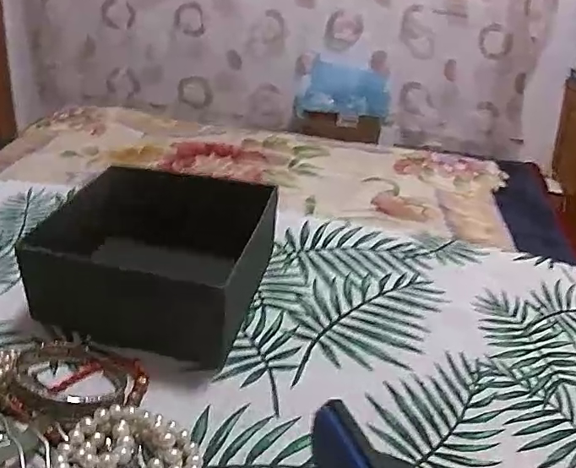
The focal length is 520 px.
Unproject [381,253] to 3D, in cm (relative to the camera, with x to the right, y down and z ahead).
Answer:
(7.4, 1.4, 40.3)

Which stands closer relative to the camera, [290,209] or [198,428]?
[198,428]

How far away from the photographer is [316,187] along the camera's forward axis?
1.226m

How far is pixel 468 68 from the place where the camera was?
1.998 metres

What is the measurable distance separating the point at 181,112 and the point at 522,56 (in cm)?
151.3

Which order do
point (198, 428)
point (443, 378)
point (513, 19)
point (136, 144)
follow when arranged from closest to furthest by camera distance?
1. point (198, 428)
2. point (443, 378)
3. point (136, 144)
4. point (513, 19)

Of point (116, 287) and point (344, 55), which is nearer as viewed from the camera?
point (116, 287)

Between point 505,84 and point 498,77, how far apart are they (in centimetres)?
4.2

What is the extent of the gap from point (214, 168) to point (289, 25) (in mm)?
1055

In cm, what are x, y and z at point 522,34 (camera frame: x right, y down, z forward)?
(102.0, -81.4, 189.9)

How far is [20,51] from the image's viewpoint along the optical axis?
2.108 m

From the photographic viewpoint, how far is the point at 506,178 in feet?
4.517

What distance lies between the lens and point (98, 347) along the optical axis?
281 millimetres

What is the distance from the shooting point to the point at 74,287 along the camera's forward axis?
0.885 feet

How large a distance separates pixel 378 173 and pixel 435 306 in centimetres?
99.5

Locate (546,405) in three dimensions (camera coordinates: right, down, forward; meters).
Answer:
(0.163, 0.095, 0.276)

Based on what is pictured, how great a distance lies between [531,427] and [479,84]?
6.607 feet

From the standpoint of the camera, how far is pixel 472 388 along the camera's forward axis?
28.5 cm

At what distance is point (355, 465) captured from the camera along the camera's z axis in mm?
95

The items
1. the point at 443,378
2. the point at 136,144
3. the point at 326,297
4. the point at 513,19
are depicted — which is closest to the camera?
the point at 443,378

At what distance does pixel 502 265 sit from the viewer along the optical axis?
0.407 meters

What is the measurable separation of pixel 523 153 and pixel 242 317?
7.075ft

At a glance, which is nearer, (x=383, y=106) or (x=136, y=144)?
(x=136, y=144)
